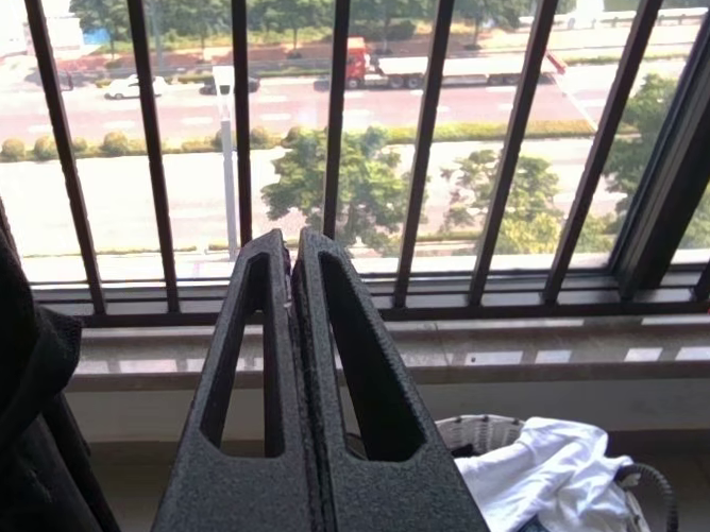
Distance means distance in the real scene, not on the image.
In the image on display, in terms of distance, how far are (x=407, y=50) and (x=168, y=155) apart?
382mm

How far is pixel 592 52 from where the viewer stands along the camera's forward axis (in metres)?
1.038

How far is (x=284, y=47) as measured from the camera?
962 mm

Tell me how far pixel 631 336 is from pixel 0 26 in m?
1.130

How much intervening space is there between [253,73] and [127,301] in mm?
477

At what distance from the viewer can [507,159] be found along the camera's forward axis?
1.102 meters

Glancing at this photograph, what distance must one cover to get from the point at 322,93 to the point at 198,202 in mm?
271

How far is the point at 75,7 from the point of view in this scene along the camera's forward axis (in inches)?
34.60

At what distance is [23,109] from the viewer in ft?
3.158

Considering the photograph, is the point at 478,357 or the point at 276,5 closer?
the point at 276,5

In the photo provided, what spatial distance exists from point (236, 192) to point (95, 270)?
283 millimetres

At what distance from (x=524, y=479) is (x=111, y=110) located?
78.1 centimetres

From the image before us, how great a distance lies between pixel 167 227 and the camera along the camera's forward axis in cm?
109.3

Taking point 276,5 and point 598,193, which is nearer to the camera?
point 276,5

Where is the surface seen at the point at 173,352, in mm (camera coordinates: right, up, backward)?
(-324, -153, -1196)

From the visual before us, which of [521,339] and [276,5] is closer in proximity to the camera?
[276,5]

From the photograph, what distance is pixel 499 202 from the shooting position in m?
1.145

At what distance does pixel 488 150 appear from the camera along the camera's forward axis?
3.667 ft

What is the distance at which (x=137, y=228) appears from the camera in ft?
3.719

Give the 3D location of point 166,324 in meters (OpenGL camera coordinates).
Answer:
(-0.340, -0.104, -1.205)

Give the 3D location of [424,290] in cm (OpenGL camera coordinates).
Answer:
(11.3, -4.3, -125.6)
